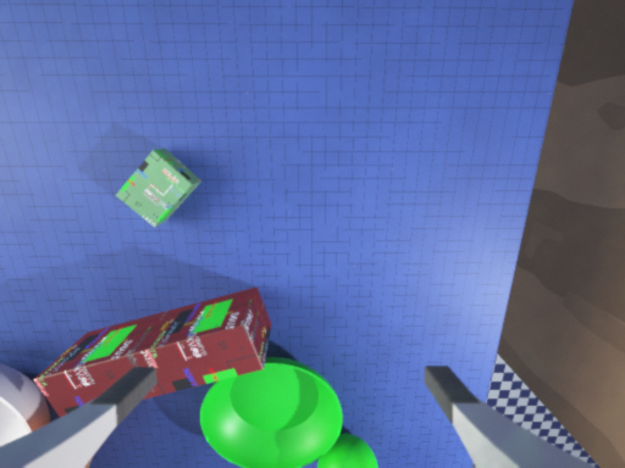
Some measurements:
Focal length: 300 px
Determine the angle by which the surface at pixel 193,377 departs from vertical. 90°
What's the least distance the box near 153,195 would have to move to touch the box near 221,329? 87 mm
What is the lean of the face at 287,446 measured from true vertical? 40°
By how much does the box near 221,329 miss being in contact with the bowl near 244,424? 14 mm
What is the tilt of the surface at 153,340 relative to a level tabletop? 90°
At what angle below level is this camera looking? 73°
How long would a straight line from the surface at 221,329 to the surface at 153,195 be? 122 mm
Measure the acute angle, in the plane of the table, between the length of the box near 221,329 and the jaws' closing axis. 15°
